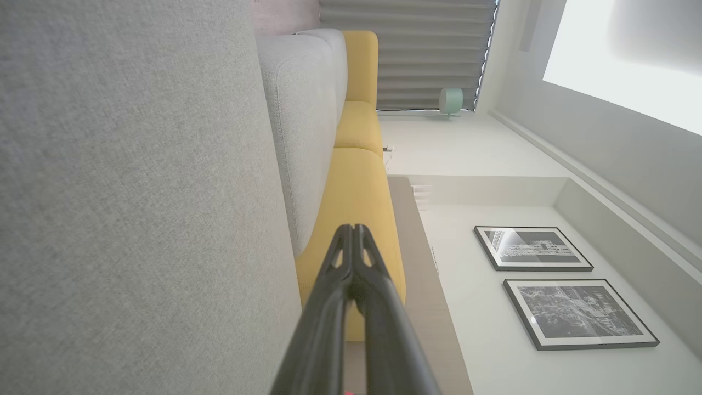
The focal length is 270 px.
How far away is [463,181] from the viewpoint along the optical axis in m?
2.141

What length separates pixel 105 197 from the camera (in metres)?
0.132

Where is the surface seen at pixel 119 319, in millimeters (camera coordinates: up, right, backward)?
(-61, -128, -142)

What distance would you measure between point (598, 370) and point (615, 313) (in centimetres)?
40.3

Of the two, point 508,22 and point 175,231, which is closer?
point 175,231

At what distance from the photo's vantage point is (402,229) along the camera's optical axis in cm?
155.0

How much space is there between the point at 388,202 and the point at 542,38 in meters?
2.985

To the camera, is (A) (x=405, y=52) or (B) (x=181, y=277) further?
(A) (x=405, y=52)

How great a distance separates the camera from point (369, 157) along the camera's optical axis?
1626mm

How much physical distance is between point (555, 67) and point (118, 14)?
3.395m

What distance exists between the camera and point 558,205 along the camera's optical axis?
2.188m

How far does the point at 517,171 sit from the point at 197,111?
249.2 centimetres

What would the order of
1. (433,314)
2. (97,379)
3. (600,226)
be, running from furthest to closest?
(600,226), (433,314), (97,379)

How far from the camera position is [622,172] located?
186.3 cm

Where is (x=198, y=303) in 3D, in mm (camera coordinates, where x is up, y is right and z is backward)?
(-75, -121, -209)

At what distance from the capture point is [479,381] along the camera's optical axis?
1.116 metres

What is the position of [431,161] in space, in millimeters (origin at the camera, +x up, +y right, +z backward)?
(423, 700, -2339)

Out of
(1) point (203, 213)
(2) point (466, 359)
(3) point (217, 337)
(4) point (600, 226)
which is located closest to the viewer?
(1) point (203, 213)

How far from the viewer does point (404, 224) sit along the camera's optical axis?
159.0 centimetres

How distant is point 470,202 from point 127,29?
2390mm

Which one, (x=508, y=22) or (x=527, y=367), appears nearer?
(x=527, y=367)

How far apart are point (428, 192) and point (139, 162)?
217.9cm

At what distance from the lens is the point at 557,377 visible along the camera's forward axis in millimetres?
1120
